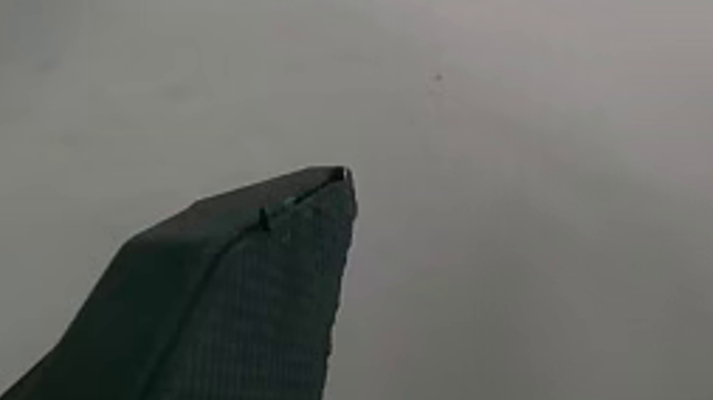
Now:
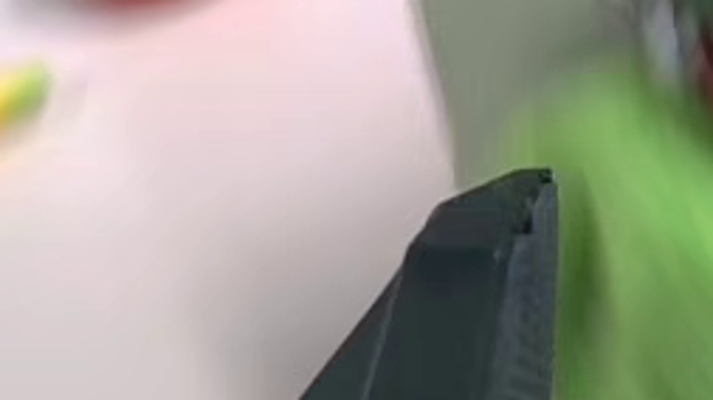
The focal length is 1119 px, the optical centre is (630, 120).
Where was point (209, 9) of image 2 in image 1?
out of view
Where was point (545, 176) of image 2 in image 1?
on the gripper
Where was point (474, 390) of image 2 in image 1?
on the gripper
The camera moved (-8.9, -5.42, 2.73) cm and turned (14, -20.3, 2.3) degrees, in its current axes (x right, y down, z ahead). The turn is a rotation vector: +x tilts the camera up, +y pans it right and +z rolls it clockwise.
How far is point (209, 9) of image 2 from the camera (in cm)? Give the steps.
In image 1: out of view, so can't triangulate
Depth ≈ 44.7 cm
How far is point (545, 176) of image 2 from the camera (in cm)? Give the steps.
In image 1: it moves with the camera, so can't triangulate
Depth ≈ 10.2 cm
